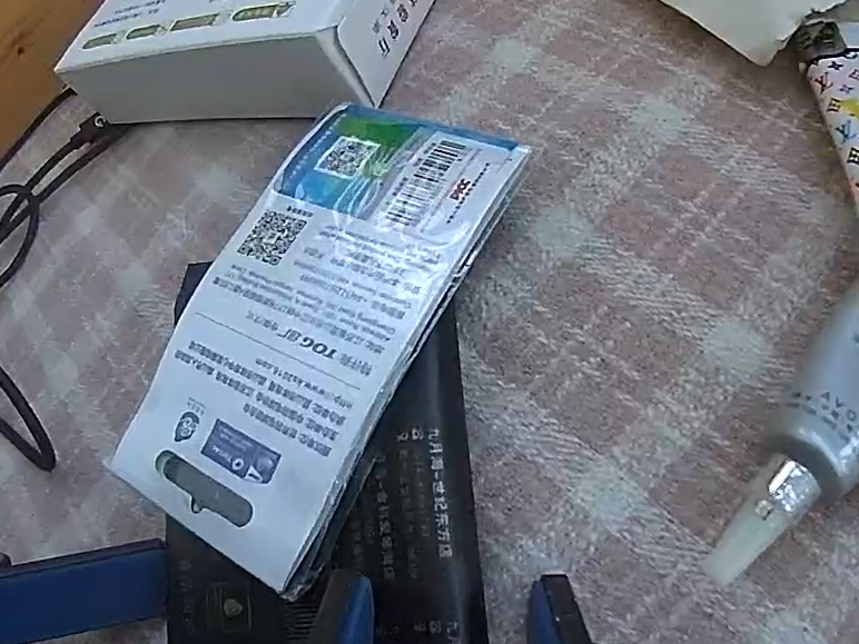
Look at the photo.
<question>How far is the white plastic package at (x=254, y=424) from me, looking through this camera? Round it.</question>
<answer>13 centimeters or so.</answer>
